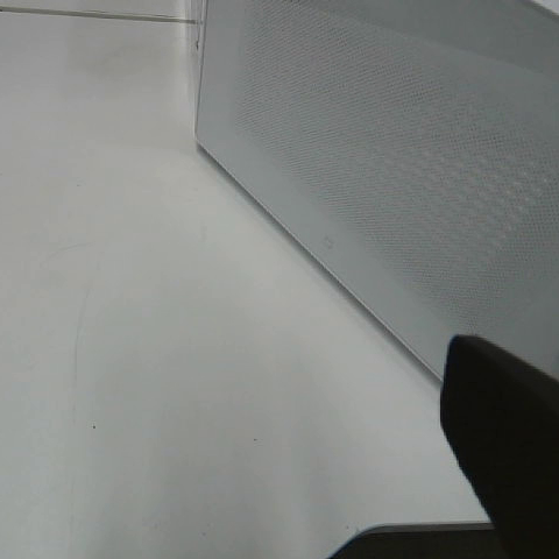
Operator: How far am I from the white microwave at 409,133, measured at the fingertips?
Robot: My estimate: 0.26 metres.
